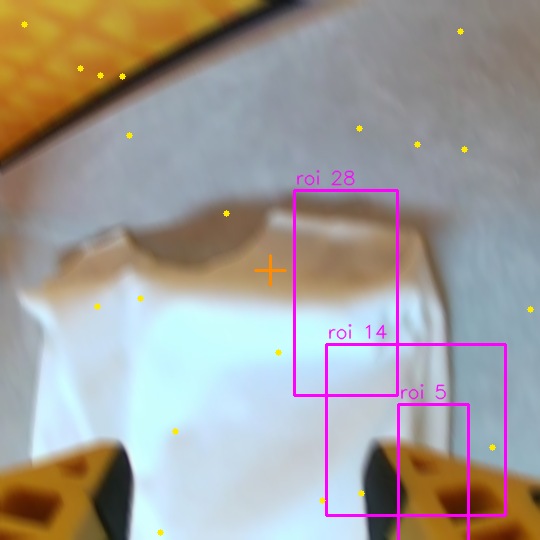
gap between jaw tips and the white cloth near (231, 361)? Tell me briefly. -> Close to 13.8 centimetres.
